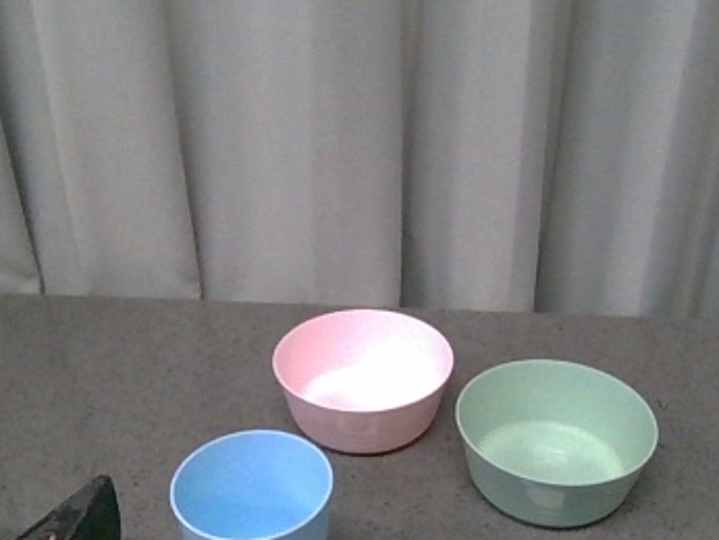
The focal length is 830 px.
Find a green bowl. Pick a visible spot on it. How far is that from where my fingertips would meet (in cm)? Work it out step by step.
Where the fingertips would meet: at (440, 498), depth ≈ 10.0 cm
Green bowl: at (562, 437), depth ≈ 54.6 cm
Ahead = object depth - fingertip depth = 54.6 - 10.0 = 44.6 cm
Right of the fingertips ≈ 11.5 cm
Down from the fingertips ≈ 5.9 cm
Straight-line distance = √(ahead² + right² + down²) = √(44.6² + 11.5² + 5.9²) = 46.4 cm
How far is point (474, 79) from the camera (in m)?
0.61
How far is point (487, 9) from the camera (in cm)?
57.8
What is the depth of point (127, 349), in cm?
65.0
